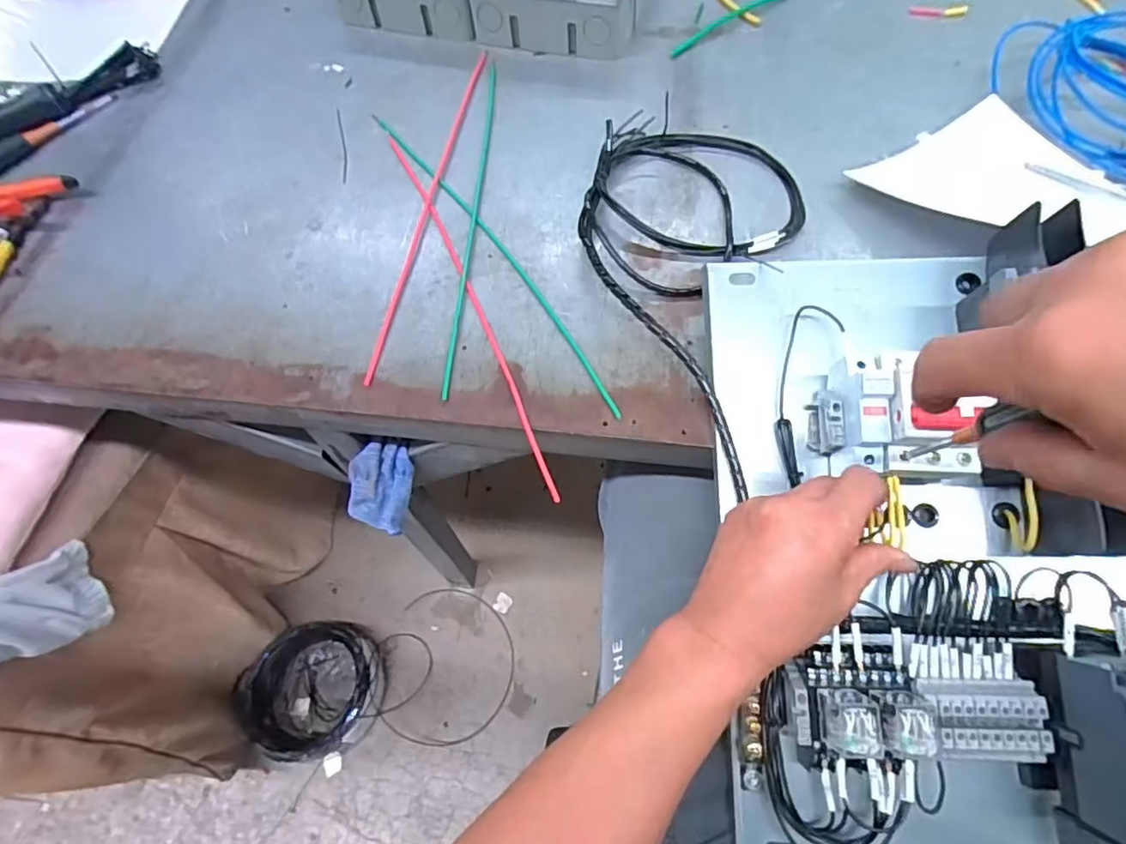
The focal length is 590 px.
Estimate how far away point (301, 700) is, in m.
0.873
